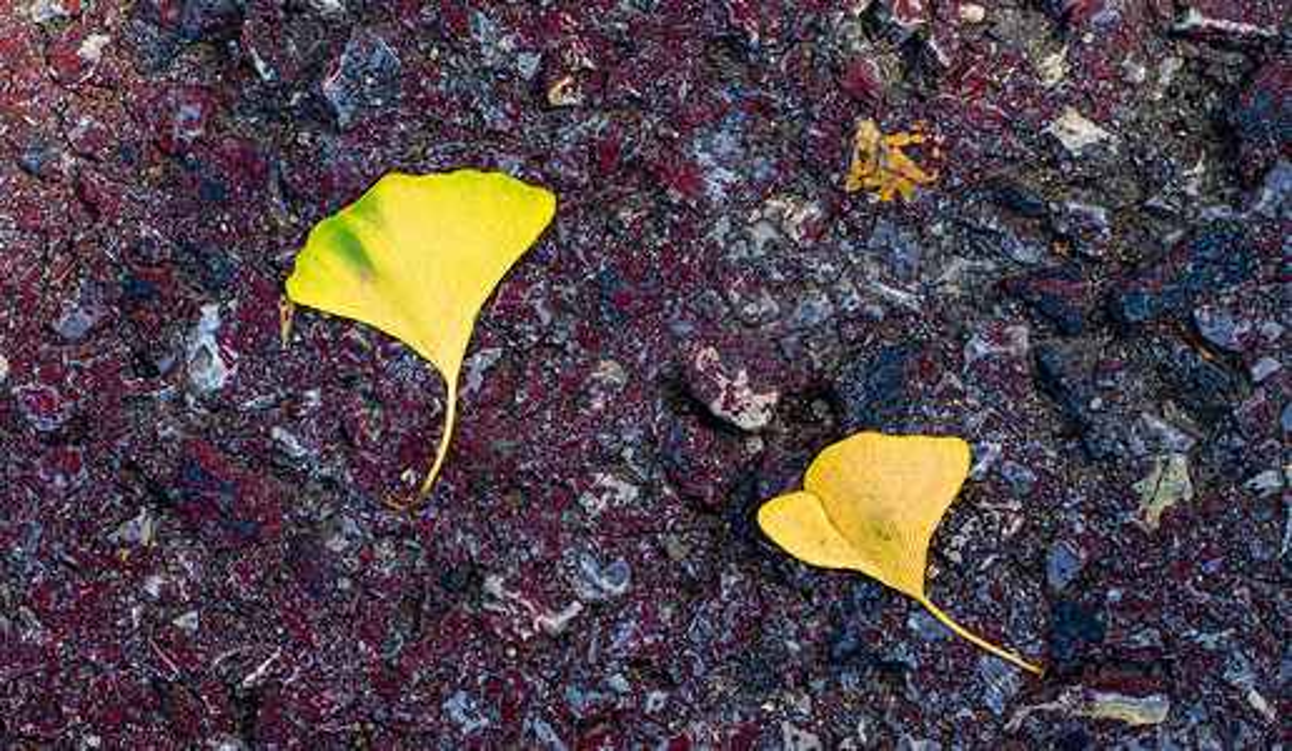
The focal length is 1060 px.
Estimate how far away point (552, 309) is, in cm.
19.8
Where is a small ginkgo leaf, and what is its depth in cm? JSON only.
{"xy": [421, 264], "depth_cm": 19.6}
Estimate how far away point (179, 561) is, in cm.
19.6
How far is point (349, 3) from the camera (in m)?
0.202
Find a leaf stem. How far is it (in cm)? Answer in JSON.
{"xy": [975, 639], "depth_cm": 19.0}
